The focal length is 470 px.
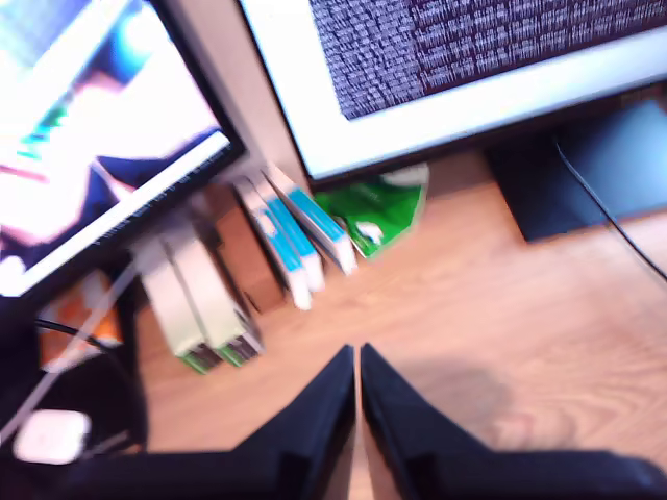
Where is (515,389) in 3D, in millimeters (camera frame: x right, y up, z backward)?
(139, -106, -387)

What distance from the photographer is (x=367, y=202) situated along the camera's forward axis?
20.30 inches

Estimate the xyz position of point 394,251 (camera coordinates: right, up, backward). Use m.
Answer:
(0.052, 0.008, -0.491)

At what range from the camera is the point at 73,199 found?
1.178 feet

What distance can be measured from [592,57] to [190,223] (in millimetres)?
401

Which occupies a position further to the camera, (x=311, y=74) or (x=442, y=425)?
(x=311, y=74)

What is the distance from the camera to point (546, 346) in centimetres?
40.0

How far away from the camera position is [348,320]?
0.458m

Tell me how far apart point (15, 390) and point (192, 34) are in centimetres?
37.9

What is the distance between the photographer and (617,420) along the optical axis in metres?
0.357

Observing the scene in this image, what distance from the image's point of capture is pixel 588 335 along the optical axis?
397 millimetres

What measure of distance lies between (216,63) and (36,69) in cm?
14.5

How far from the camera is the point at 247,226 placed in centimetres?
48.4

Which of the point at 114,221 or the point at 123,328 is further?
the point at 123,328

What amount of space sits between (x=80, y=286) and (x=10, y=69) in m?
0.272

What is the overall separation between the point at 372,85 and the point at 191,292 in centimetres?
25.9

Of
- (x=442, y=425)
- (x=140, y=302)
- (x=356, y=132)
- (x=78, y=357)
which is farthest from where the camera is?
(x=140, y=302)

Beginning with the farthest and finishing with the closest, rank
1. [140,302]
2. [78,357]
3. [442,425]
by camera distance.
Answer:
[140,302] → [78,357] → [442,425]

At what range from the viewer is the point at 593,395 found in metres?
0.371

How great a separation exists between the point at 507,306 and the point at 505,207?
0.380 feet

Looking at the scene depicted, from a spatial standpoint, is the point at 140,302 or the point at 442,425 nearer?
the point at 442,425

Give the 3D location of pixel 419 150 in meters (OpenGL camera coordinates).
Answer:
(0.062, 0.090, -0.390)

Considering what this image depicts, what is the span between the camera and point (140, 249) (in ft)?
1.656
